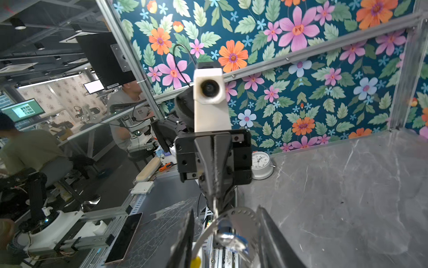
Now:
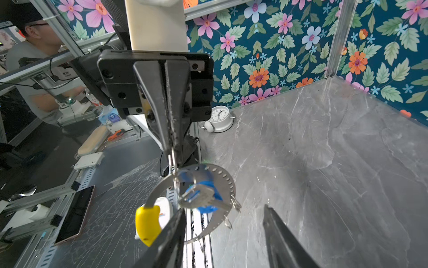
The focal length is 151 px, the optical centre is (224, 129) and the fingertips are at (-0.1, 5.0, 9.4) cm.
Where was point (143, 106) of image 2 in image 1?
[197, 171]
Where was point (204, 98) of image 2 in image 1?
[244, 163]
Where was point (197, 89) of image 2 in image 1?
[238, 155]
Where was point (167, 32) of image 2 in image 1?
[217, 118]
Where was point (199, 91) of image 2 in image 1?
[240, 157]
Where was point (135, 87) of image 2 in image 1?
[194, 155]
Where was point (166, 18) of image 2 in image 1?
[217, 110]
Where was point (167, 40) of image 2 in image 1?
[217, 122]
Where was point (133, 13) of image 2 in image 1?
[198, 109]
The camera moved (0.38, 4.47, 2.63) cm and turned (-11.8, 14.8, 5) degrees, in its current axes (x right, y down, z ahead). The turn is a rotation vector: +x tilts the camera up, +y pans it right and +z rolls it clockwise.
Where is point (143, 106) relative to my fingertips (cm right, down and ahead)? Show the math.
Same point in image 1: (197, 171)
Lens distortion: small, but non-square pixels can throw off triangulation
Depth by eye ≈ 14.5 cm
Right of the camera ≈ -7.8 cm
Down from the camera ≈ -2.0 cm
From the fingertips = (right, down, depth) − fingertips = (-7.8, -2.0, 14.5) − (-0.1, 5.0, 9.4) = (-7.7, -7.0, 5.1) cm
Between the fingers? no
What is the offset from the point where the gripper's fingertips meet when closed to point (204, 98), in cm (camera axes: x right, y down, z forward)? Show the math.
Same point in image 1: (244, 163)
Lens distortion: small, but non-square pixels can throw off triangulation
Depth by eye ≈ 17.4 cm
Right of the camera ≈ -2.3 cm
Down from the camera ≈ -3.3 cm
From the fingertips = (right, down, depth) − fingertips = (-2.3, -3.3, 17.4) − (-0.1, 5.0, 9.4) = (-2.2, -8.3, 8.0) cm
Between the fingers? no
